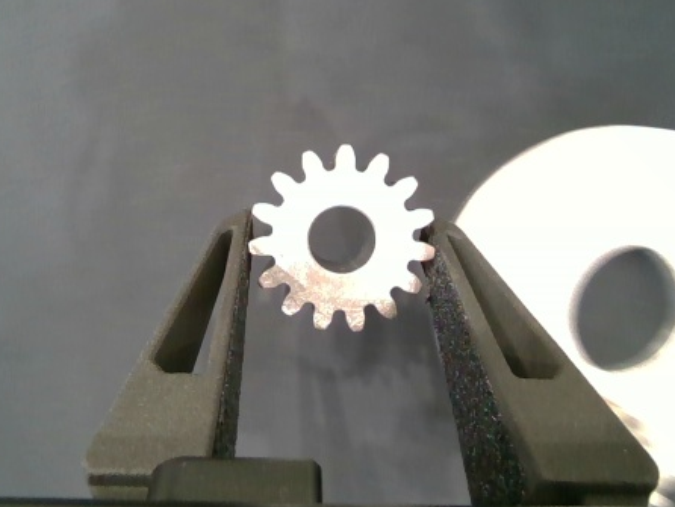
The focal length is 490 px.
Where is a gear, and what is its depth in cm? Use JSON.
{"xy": [333, 188], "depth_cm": 11.0}
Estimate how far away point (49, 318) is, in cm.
20.2
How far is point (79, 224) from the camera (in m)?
0.200
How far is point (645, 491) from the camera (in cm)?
6.4
